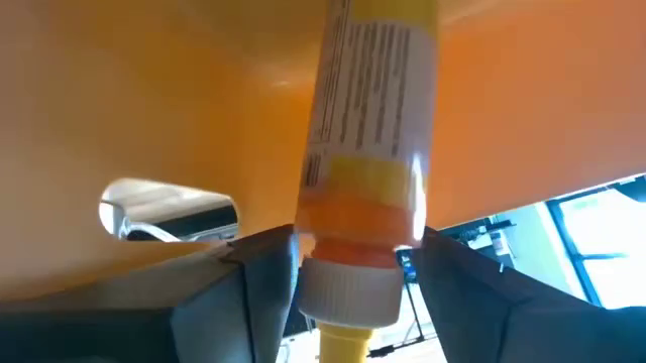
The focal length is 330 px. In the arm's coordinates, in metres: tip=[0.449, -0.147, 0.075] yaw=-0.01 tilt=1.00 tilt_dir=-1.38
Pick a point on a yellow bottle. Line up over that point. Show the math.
Yellow bottle: at (368, 151)
Spot straight below the gripper: (298, 45)
Offset right in the image: about 0.007 m
Offset up in the image: about 0.027 m (as if seen from straight overhead; perspective puts the point's pixel below the landing spot)
Image right, in the arm's axes = (cos(yaw), sin(yaw)) = (cos(-0.01), sin(-0.01)) = (1.000, -0.010)
Image up, in the arm's axes = (-sin(yaw), cos(yaw)) = (0.010, 1.000)
Move = offset right * image right + offset up * image up = 0.007 * (1.000, -0.010) + 0.027 * (0.010, 1.000) = (0.007, 0.027) m
Target = tip + move = (0.449, -0.147) + (0.007, 0.027) = (0.456, -0.120) m
Length of the move = sqrt(0.007^2 + 0.027^2) = 0.028 m
Lined up before the move (within 0.02 m)? 0.028 >= 0.02, so no
